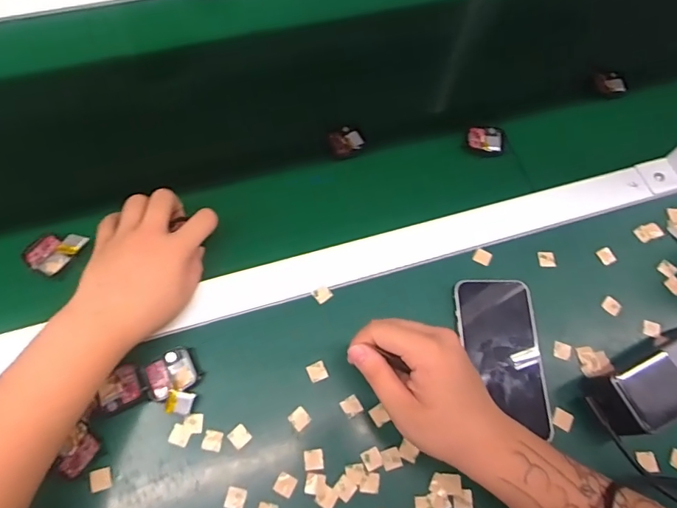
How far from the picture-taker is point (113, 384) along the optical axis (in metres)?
0.39

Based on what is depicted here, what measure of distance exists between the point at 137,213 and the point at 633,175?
0.53m

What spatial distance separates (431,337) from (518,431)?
0.10 meters

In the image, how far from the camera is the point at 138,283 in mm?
369

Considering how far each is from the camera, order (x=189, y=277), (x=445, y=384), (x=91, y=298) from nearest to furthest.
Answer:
(x=445, y=384)
(x=91, y=298)
(x=189, y=277)

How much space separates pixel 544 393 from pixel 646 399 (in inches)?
3.07

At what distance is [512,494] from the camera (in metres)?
0.32

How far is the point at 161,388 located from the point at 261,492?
120 millimetres

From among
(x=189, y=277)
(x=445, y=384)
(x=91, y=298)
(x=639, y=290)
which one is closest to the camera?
(x=445, y=384)

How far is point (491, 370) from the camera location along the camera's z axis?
0.42 metres

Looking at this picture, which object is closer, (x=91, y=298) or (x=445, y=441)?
(x=445, y=441)

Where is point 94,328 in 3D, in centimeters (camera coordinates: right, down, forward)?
(-18.5, 5.7, 34.8)

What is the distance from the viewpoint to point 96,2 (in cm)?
59.2

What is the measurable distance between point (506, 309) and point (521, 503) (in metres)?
0.17

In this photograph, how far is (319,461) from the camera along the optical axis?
0.38m

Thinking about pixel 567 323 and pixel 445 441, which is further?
pixel 567 323

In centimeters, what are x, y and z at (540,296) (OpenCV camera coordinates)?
(19.9, 4.2, 45.3)

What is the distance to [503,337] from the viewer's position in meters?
0.43

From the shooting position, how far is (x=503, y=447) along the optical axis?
323 mm

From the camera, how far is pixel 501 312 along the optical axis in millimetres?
437

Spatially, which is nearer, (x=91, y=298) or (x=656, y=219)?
(x=91, y=298)

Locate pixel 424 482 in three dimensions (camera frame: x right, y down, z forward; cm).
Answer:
(7.2, 19.1, 38.5)

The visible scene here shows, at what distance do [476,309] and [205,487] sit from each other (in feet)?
0.93
